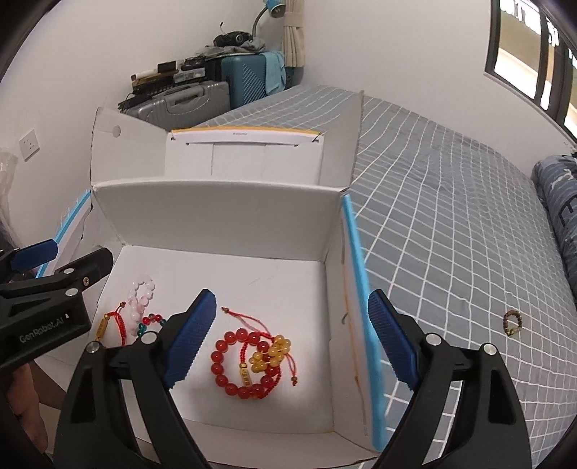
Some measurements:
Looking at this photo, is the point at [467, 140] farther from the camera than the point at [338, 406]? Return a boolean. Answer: true
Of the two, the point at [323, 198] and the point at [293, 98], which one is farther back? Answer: the point at [293, 98]
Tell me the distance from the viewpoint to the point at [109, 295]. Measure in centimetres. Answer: 22.8 cm
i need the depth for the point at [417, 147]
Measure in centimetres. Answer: 69.1 cm
